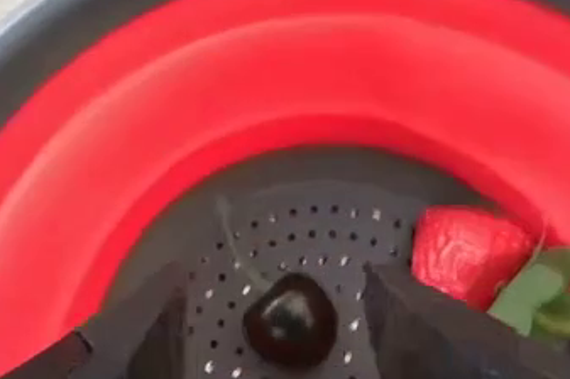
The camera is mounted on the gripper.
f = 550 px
Q1. To make the centring error on the strawberry at x=472, y=252 worse, should the camera be rotated left or right?
A1. Left.

Q2. One person says the cherry at x=290, y=322 is left of the strawberry at x=472, y=252 in the camera view; another says right. Which word did the mistaken person use: right or left?
A2. Right.

